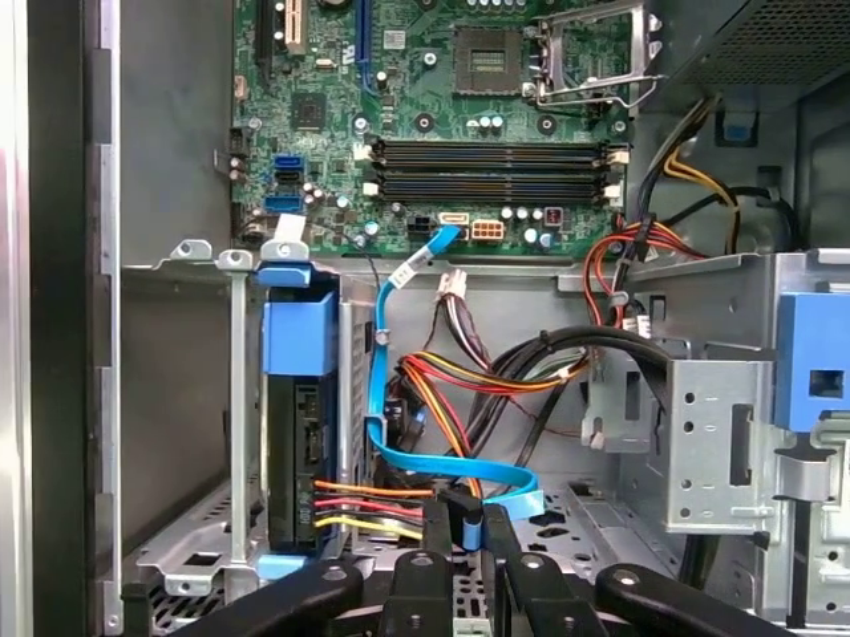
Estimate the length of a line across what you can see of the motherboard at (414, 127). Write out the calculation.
True size ≈ 24.3 cm
Edge pixels: (233, 126), (628, 129)
Size in pixels = √((628 - 233)² + (129 - 126)²) = 395 px
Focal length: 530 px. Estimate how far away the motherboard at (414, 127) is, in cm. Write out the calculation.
Depth = focal length · true size / size in pixels = 530 · 24.3 / 395 = 32.6 cm
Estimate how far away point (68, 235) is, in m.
0.174
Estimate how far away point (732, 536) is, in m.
0.201
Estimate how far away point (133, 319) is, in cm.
22.9
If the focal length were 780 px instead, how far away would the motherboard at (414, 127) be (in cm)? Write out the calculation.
Depth = focal length · true size / size in pixels = 780 · 24.3 / 395 = 48.0 cm
